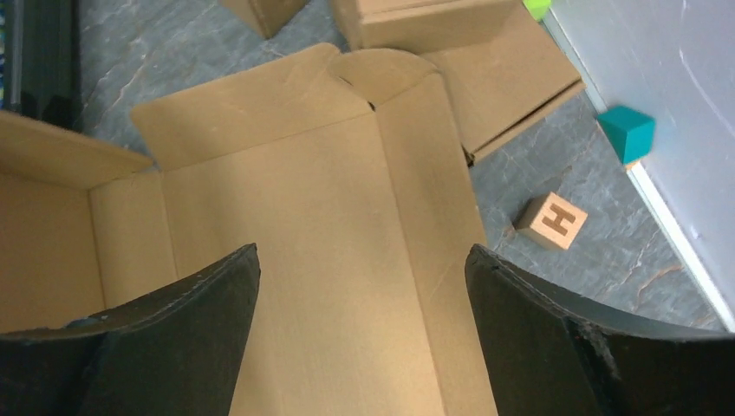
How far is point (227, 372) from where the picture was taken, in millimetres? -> That's 115 millimetres.
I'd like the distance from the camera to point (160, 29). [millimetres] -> Depth: 318 millimetres.
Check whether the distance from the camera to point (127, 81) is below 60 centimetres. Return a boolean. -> True
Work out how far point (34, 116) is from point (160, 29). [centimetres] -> Somewhere around 11.9 centimetres.
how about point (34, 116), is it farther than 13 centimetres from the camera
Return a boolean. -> True
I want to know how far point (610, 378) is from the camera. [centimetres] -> It's about 6.2 centimetres away.
